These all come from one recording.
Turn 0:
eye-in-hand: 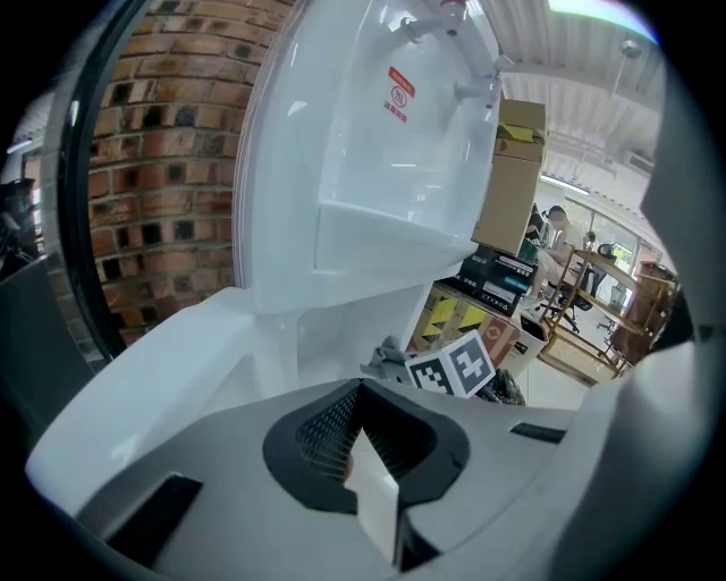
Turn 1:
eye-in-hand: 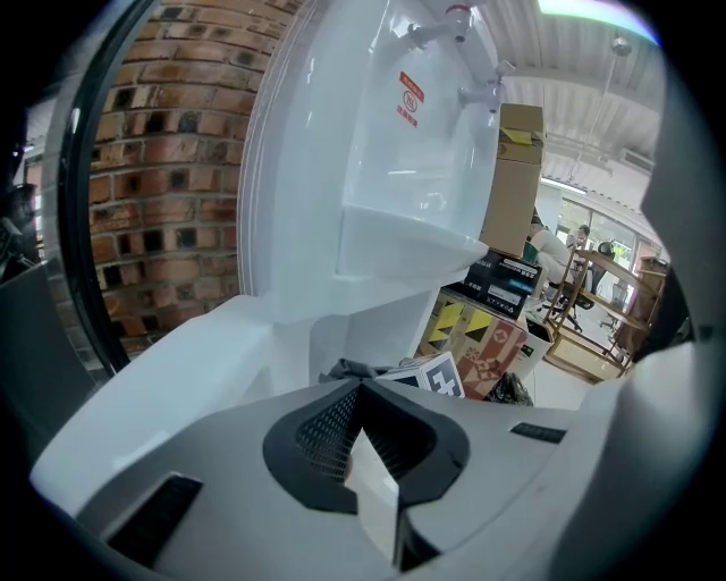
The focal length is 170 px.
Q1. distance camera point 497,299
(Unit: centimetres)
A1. about 42cm

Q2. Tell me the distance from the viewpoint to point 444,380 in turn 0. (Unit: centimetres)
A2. about 17cm

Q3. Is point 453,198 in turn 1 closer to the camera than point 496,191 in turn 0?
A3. yes

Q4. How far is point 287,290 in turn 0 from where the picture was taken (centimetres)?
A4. about 9cm

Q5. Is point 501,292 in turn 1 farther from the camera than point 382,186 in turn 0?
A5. yes

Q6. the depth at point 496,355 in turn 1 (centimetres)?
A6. about 37cm

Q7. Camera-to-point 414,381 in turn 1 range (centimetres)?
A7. about 18cm

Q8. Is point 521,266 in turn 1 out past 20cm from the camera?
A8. yes

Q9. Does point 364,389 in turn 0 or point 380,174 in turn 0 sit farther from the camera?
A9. point 380,174 in turn 0

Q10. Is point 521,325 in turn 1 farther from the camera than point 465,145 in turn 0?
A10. yes

